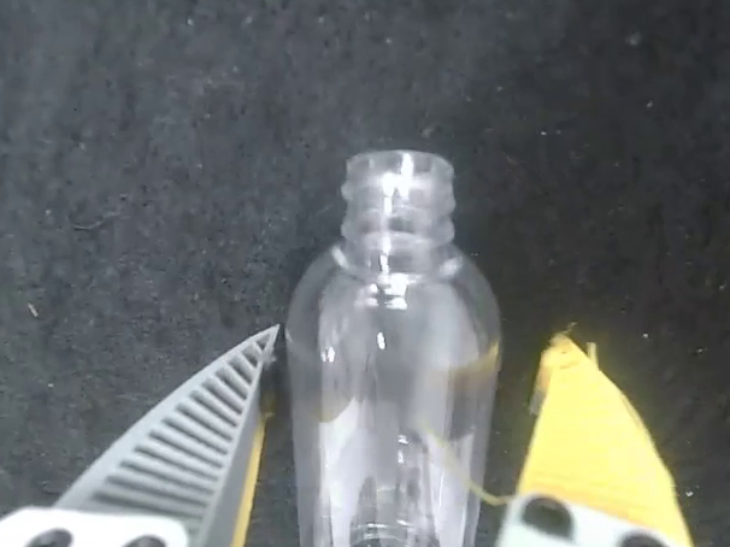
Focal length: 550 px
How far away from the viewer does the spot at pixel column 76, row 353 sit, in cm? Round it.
13 centimeters
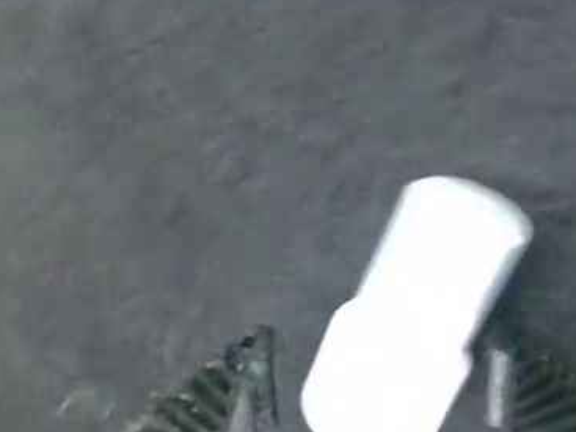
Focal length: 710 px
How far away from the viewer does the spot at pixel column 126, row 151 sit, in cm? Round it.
12 centimeters
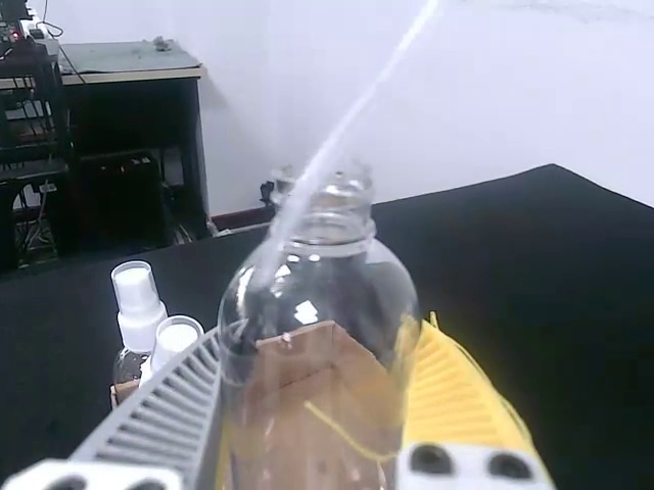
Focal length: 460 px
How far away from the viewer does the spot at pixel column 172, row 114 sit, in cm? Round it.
190 centimeters
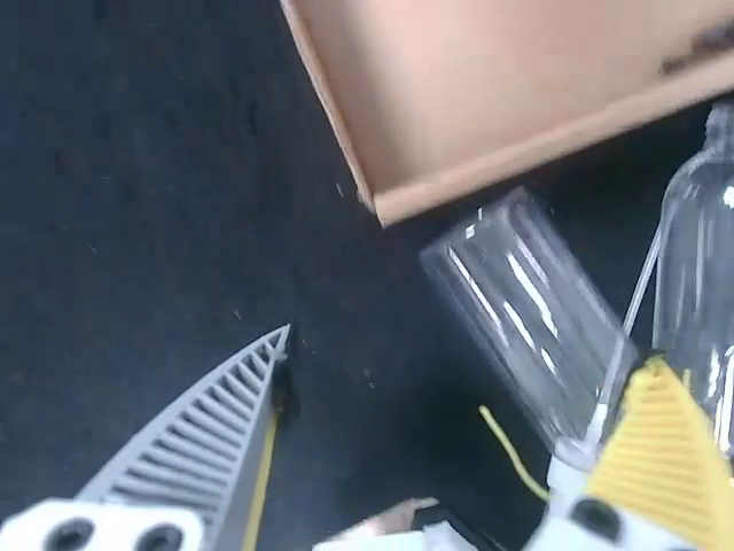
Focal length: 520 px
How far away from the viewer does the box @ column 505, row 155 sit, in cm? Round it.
14 centimeters
